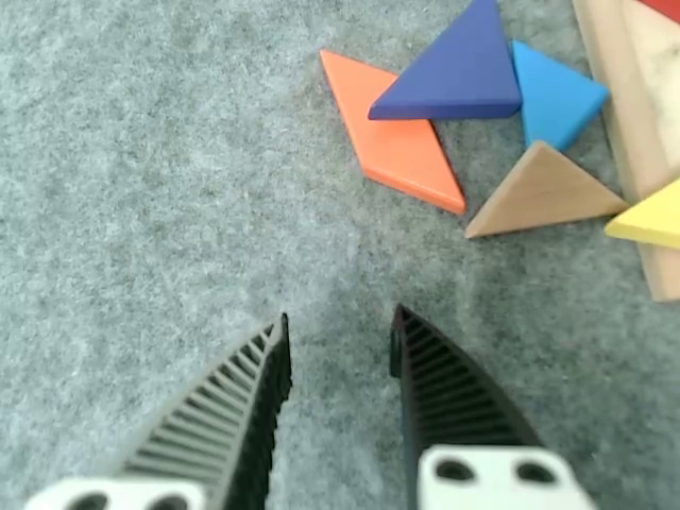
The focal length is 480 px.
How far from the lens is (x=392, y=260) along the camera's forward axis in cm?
14.3

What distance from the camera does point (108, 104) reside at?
16.4cm

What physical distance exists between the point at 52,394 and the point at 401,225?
11.8 cm

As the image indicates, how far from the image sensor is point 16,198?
162mm

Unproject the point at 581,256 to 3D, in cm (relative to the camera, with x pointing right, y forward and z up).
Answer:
(7.2, 13.8, -0.2)

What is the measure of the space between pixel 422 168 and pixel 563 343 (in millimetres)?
63

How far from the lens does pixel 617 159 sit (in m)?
0.14

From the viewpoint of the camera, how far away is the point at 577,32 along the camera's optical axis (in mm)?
154

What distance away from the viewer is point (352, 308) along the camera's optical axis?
0.467ft

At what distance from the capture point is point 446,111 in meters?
0.14

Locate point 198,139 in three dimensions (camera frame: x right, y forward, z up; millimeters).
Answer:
(-43, 158, 36)

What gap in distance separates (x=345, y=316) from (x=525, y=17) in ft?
0.36

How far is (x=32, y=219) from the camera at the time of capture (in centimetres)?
15.9

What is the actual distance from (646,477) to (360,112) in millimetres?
127

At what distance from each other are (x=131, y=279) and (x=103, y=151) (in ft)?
0.15

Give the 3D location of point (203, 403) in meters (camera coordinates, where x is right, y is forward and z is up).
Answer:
(-0.024, 0.093, -0.030)

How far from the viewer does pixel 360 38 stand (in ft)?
0.51

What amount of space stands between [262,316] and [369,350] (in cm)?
3.3
